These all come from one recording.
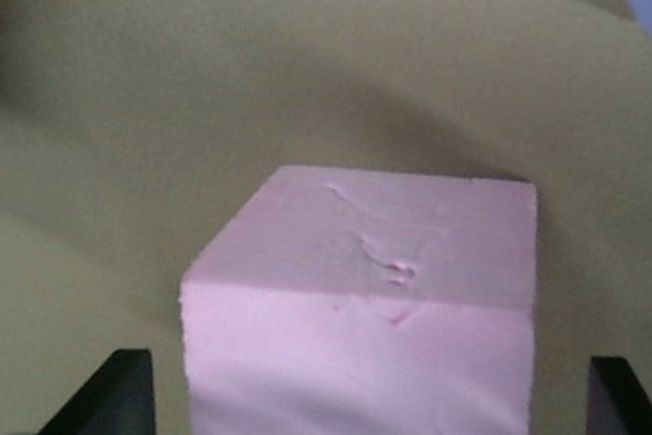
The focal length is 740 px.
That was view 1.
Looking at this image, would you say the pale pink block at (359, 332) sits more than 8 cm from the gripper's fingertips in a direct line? Nope
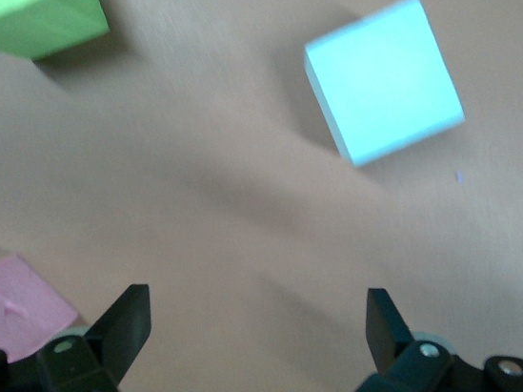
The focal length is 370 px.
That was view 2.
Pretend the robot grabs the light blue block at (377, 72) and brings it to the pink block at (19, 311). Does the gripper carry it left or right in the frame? left
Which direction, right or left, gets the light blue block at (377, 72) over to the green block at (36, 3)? left
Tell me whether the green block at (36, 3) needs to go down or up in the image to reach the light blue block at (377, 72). down
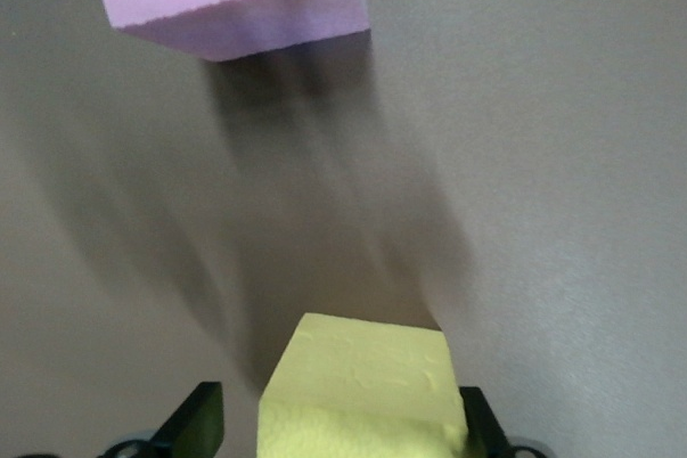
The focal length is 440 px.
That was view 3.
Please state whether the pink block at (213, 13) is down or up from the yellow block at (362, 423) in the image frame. up
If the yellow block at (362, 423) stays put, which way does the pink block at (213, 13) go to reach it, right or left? right
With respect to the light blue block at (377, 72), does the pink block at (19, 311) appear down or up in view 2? down
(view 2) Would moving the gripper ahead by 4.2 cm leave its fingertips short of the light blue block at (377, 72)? Nope
